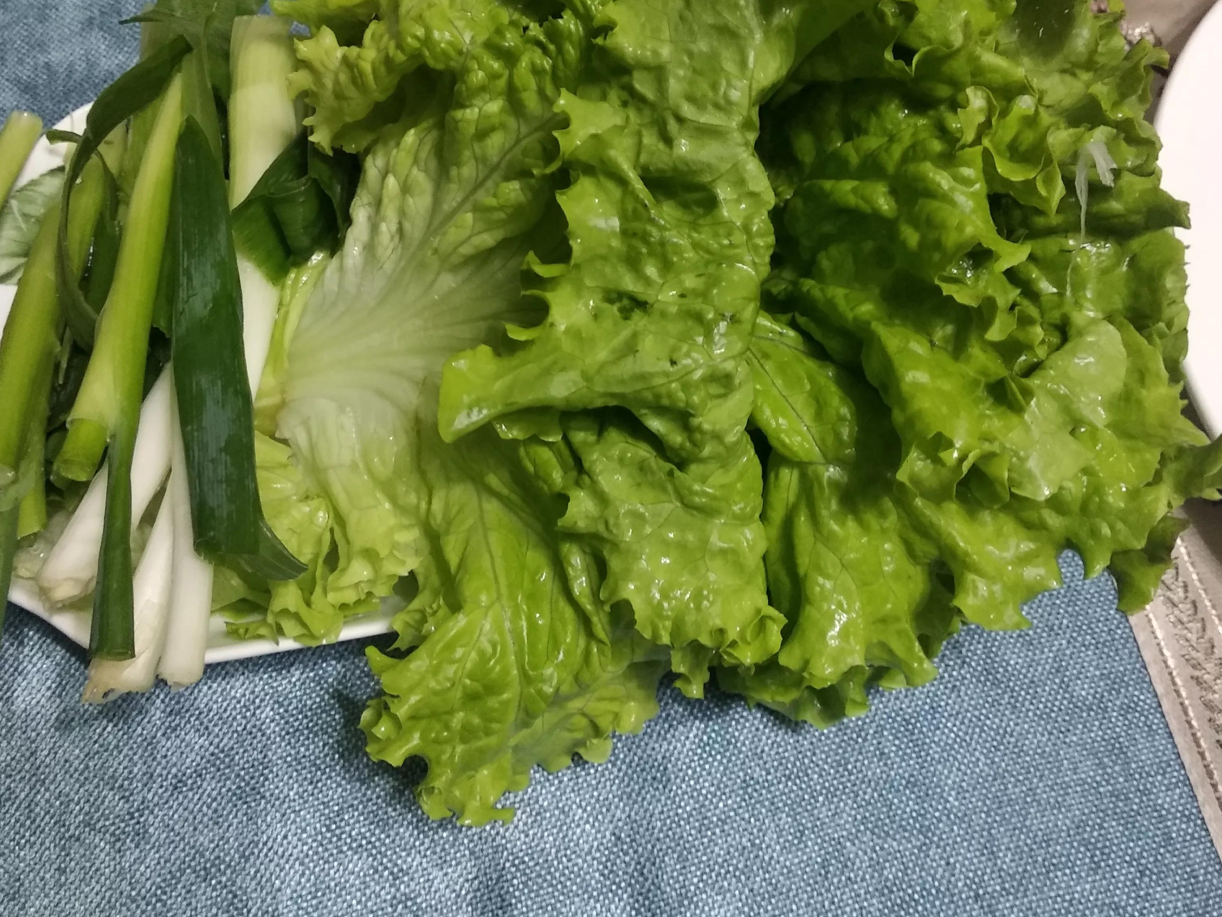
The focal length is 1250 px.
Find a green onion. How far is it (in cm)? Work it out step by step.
Pixel: (122, 378)
Edge pixels: (93, 654), (146, 59)
Size in the image = √((146 − 93)² + (654 − 59)²) = 597 px
True size ≈ 15.3 cm
Depth = focal length × true size ÷ size in the image = 1250 × 15.3 ÷ 597 = 32.0 cm
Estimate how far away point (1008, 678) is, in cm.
37.1
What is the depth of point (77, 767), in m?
0.34
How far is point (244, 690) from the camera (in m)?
0.35
